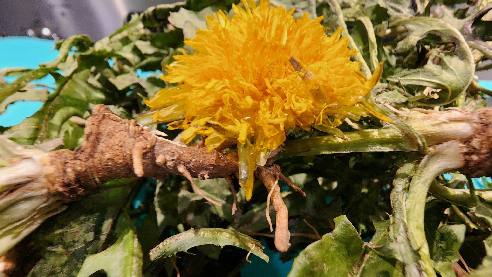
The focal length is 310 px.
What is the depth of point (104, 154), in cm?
6.7
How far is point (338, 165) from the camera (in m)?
0.081
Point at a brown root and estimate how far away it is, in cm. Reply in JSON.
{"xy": [126, 158], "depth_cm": 6.7}
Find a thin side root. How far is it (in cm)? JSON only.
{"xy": [268, 204], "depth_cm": 6.3}
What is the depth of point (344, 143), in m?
0.066
